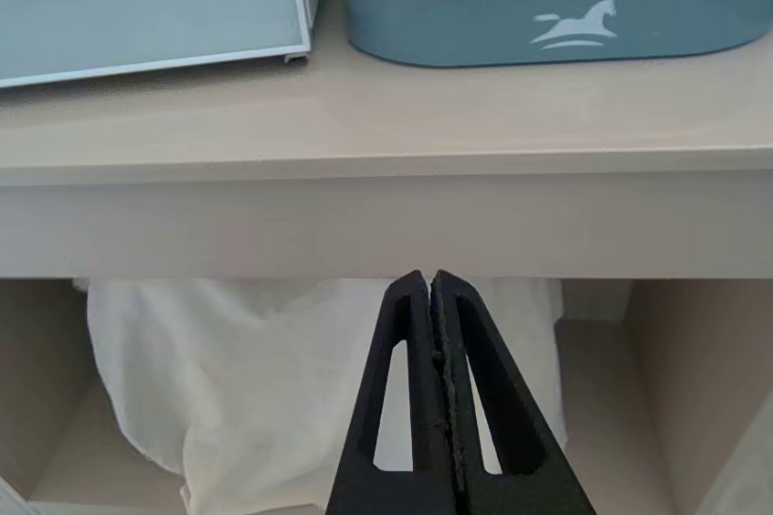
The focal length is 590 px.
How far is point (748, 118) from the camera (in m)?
0.347
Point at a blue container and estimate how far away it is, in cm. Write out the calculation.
Pixel: (417, 28)
Opposite edges: (349, 30), (767, 30)
Apparent span = 767 - 349 = 418 px
True span ≈ 30.1 cm
Distance = focal length × true span / apparent span = 590 × 30.1 / 418 = 42.5 cm
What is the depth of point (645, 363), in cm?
80.5
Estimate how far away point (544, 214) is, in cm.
37.2
